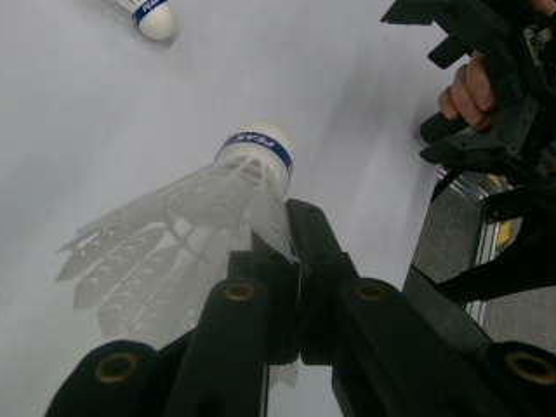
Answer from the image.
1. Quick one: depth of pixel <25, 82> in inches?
Somewhere near 8.3 inches.
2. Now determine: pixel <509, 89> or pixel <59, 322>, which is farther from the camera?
Pixel <509, 89> is further away.
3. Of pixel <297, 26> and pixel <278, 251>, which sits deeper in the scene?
Pixel <297, 26> is the farther one.
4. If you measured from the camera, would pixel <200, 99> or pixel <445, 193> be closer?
Pixel <200, 99> is closer.
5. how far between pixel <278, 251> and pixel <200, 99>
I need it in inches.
Close to 8.0 inches.
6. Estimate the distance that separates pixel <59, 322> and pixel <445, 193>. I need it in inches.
Best guess: 57.9 inches.
